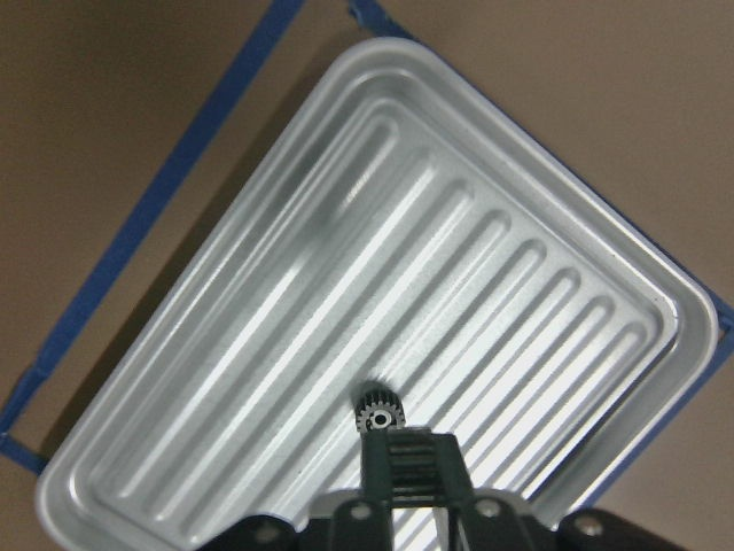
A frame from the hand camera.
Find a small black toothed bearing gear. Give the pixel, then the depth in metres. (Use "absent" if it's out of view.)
(372, 418), 0.227 metres

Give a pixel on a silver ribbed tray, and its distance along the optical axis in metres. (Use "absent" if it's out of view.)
(459, 230), 0.221 metres

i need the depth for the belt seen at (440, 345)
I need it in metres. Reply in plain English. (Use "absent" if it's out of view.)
absent

